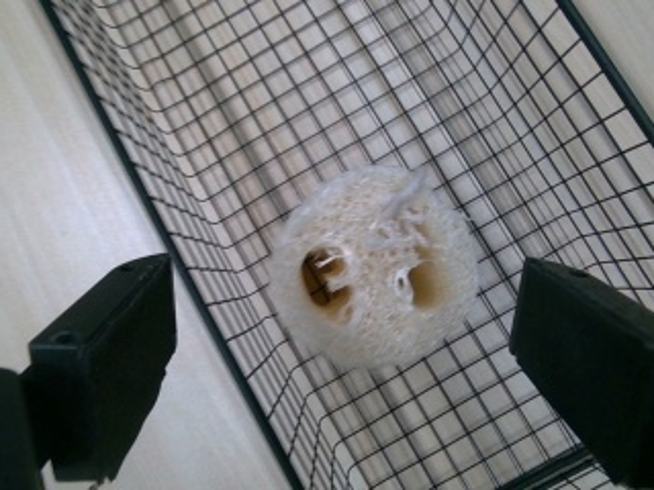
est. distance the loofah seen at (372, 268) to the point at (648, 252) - 15 cm
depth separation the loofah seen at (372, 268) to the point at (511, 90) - 8 cm
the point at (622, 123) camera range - 22 cm
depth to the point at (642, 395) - 7 cm
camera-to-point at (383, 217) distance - 13 cm
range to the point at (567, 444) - 21 cm
